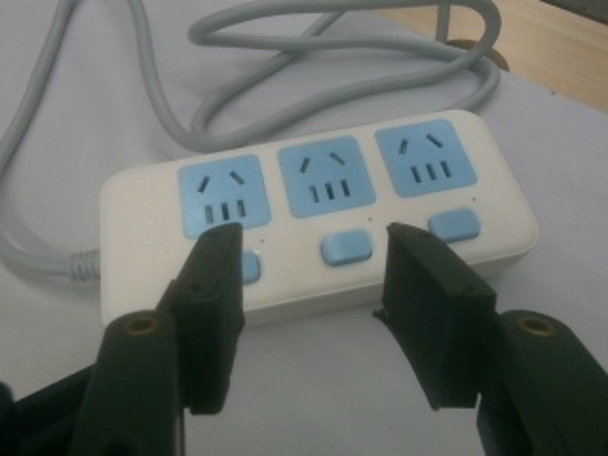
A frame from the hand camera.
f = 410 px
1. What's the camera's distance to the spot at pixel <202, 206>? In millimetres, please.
I'd say 161 mm.
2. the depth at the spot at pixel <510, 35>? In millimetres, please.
About 282 mm.
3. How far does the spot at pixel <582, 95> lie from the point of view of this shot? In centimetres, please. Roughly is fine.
The depth is 26 cm.
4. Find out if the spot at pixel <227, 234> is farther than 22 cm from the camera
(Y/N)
N
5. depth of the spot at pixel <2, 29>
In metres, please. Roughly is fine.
The depth is 0.25 m.
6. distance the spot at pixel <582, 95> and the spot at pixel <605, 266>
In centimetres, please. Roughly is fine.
It comes to 13 cm.
